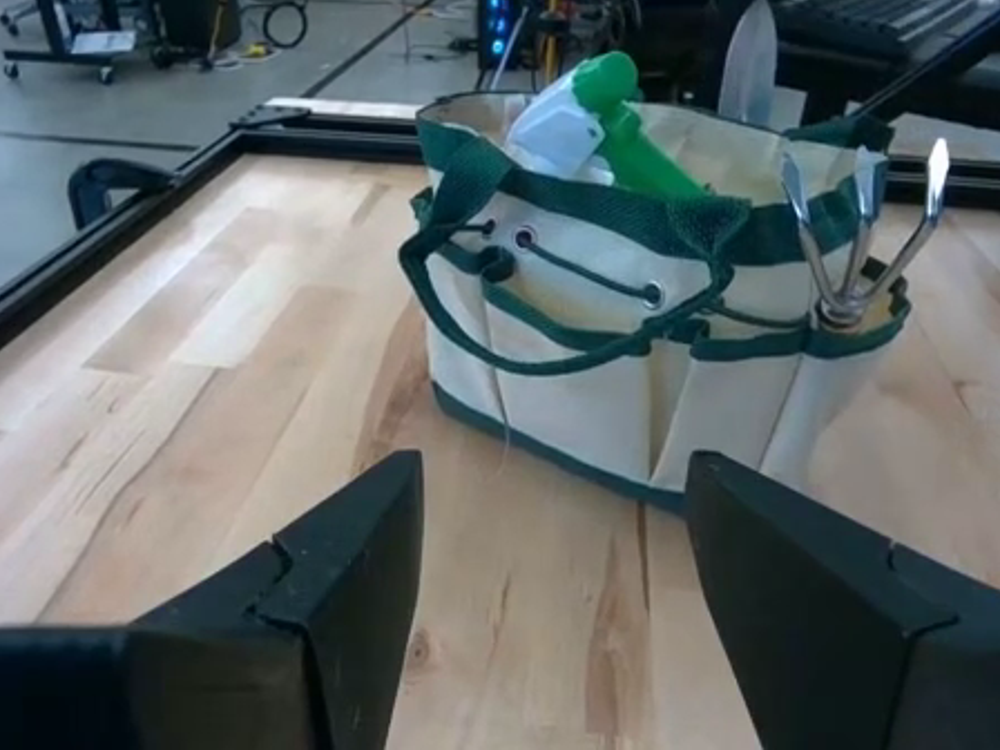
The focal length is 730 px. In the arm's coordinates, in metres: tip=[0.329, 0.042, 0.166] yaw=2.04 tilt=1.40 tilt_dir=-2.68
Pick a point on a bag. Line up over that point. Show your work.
Bag: at (632, 347)
Spot straight below the gripper: below the image
Gap right in the image ≈ 0.042 m
Gap up in the image ≈ 0.142 m
Image right, in the arm's axes = (cos(yaw), sin(yaw)) = (cos(2.04), sin(2.04)) = (-0.452, 0.892)
Image up, in the arm's axes = (-sin(yaw), cos(yaw)) = (-0.892, -0.452)
Move = gap right × image right + gap up × image up = 0.042 × (-0.452, 0.892) + 0.142 × (-0.892, -0.452) = (-0.146, -0.027) m
Target = tip + move = (0.329, 0.042) + (-0.146, -0.027) = (0.183, 0.015) m
Length of the move = √((-0.146)² + (-0.027)²) = 0.148 m
Lined up before moving (within 0.02 m)? 0.148 ≥ 0.02, so no
